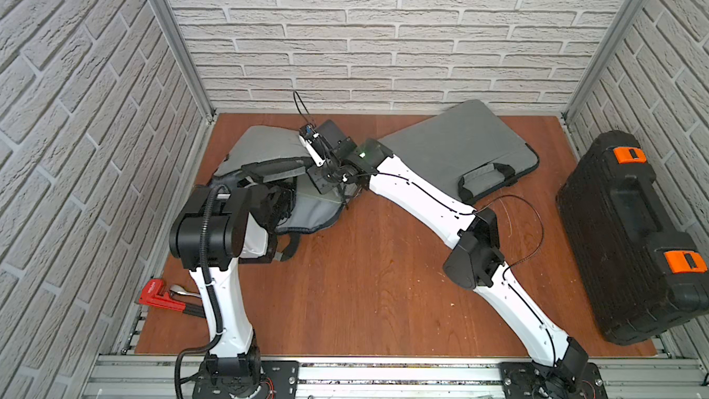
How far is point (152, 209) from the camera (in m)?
0.96
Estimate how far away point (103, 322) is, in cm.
79.7
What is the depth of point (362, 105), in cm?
125.3
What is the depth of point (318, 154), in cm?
74.0
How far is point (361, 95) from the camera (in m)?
1.23
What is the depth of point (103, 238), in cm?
78.7
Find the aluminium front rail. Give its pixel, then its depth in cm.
(118, 380), 76.8 cm
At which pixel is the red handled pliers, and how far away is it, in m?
(153, 292), 0.851 m
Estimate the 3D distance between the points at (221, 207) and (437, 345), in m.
0.53
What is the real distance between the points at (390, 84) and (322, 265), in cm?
58.6
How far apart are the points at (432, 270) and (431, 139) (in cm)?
39.4
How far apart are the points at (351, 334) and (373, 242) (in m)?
0.22
